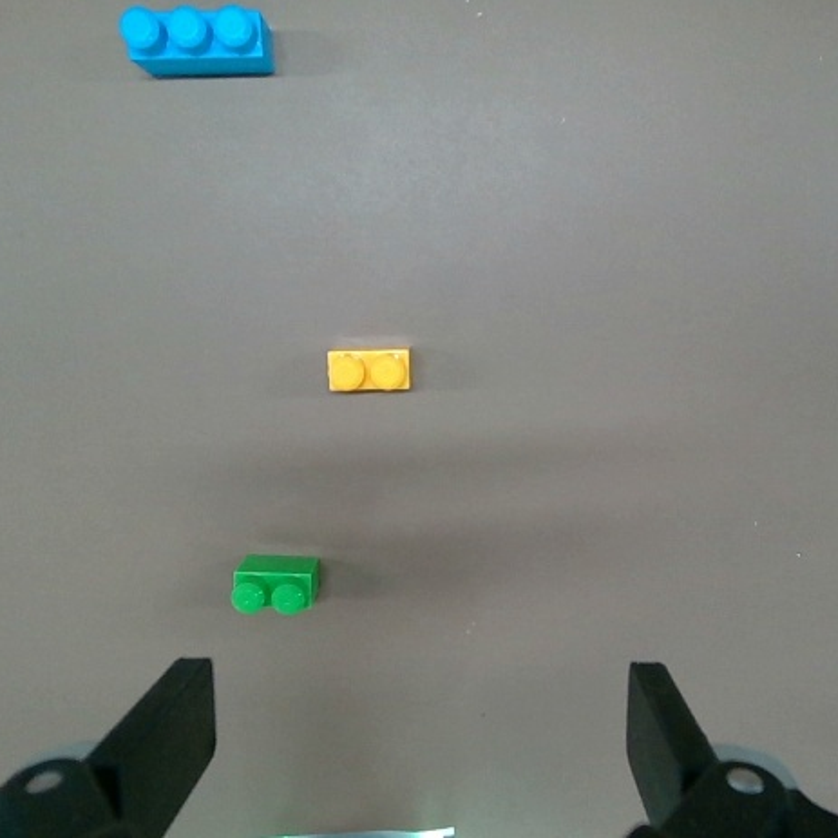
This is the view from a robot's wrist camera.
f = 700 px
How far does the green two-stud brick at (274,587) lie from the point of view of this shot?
57.1 centimetres
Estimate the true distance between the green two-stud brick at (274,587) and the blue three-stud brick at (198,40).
41.4 centimetres
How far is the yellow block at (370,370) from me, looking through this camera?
53.9 centimetres
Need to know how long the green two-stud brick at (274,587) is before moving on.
6.6 centimetres
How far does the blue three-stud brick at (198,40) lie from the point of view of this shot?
48.9 centimetres
